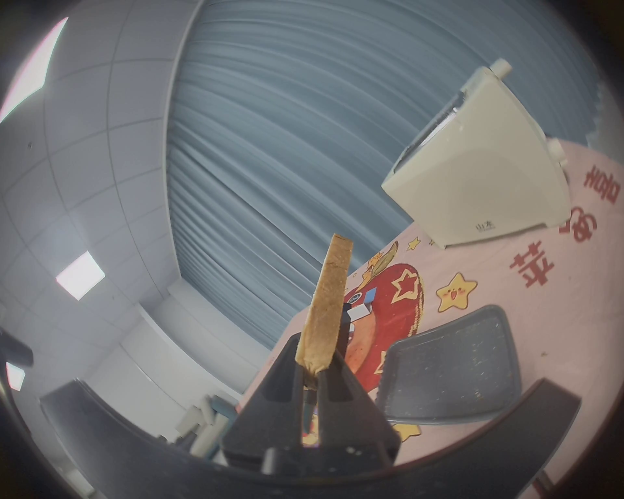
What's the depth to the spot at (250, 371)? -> ~297.5cm
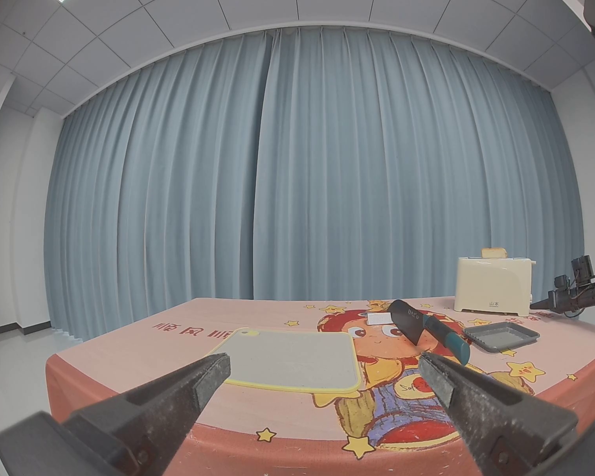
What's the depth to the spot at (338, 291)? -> ~113.0cm
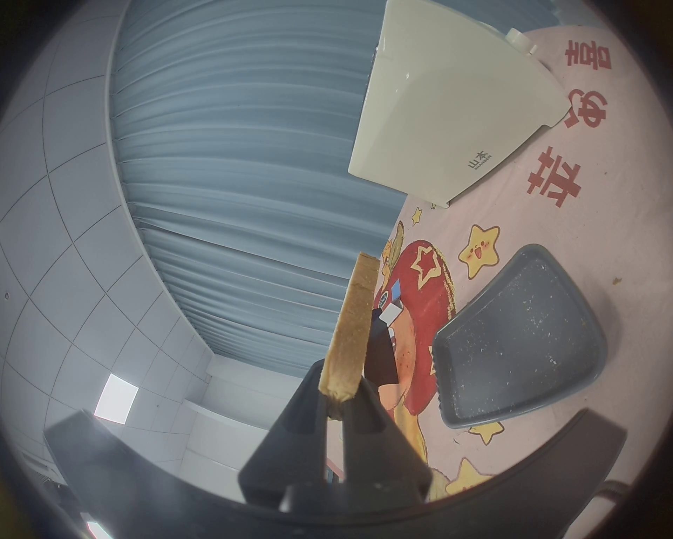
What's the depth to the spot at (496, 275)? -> ~12.5cm
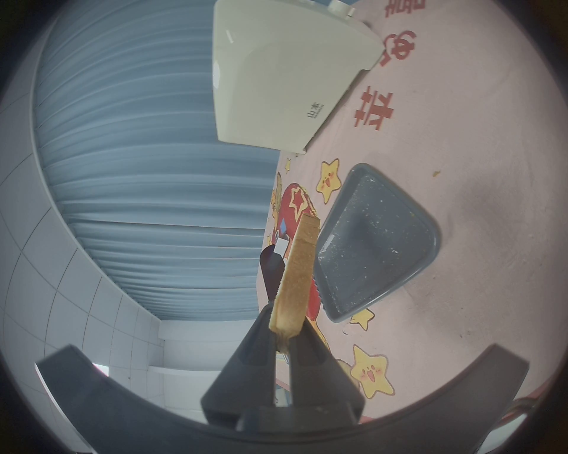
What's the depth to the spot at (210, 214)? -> ~108.8cm
